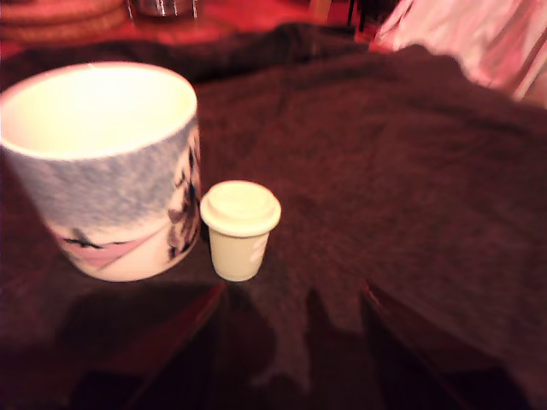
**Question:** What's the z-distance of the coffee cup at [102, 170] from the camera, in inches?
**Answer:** It's about 5.6 inches away.

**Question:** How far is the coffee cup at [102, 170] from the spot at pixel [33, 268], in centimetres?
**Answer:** Looks like 8.7 centimetres.

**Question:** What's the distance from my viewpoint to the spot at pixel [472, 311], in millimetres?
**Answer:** 180 millimetres, roughly.

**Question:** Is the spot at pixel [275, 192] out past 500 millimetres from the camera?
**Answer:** No

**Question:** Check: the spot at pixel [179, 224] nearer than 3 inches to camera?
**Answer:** No

